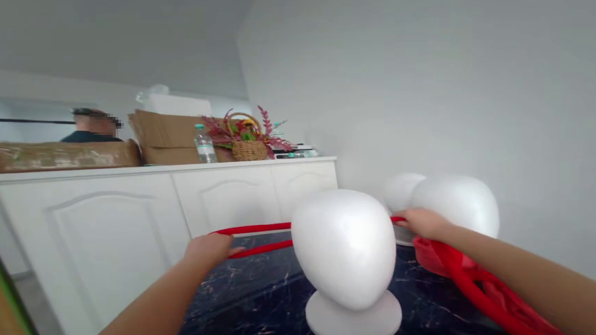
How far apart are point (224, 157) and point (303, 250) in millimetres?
872

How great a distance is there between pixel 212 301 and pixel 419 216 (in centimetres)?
49.3

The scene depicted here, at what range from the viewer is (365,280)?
233 millimetres

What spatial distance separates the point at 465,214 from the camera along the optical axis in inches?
15.57

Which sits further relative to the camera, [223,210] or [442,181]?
[223,210]

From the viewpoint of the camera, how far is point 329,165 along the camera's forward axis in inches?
48.54

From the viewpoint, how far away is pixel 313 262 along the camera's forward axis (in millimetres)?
268

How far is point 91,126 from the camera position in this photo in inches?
73.61

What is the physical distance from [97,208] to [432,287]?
40.46 inches

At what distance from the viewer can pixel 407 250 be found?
0.576 m

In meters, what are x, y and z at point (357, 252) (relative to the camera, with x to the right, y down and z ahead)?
(0.072, 0.137, 0.242)

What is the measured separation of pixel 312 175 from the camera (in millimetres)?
1156

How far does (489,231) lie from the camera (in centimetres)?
36.7

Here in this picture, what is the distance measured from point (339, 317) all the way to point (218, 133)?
1023mm

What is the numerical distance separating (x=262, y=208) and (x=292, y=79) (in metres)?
1.128

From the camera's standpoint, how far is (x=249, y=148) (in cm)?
102.2

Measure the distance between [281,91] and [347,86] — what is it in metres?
0.548

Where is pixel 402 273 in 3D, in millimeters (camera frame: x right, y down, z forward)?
(241, 321, 431)

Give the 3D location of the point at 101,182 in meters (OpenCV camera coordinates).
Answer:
(-0.627, 0.073, 0.798)
